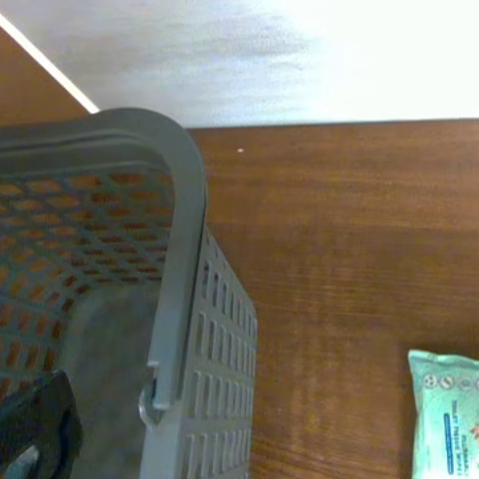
If an object at the centre and the grey basket at column 44, row 264 were listed from left to right, would the grey basket at column 44, row 264 be listed after or before the centre object?
Answer: before
If the image centre were the origin and the x-axis pointed left, would the green packet at column 455, row 379's x value be positive or negative?
Answer: negative
